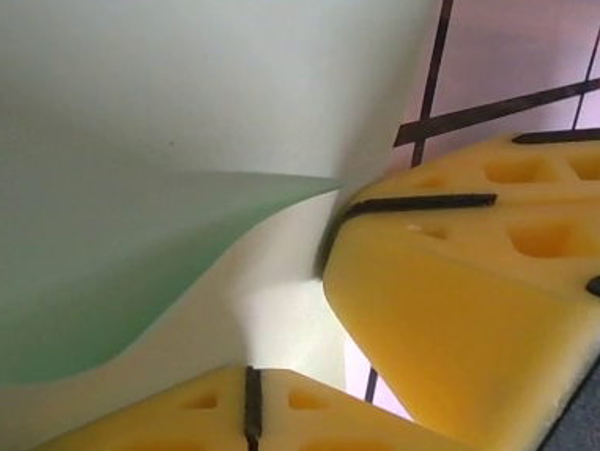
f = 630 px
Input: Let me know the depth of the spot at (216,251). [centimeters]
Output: About 8.1 cm
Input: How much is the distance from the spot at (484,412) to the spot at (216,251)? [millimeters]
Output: About 40 mm
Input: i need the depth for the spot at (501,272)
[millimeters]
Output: About 80 mm
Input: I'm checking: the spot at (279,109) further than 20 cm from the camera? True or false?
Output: False
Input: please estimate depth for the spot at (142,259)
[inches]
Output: About 2.8 in
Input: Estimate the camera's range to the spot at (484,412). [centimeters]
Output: About 8.4 cm
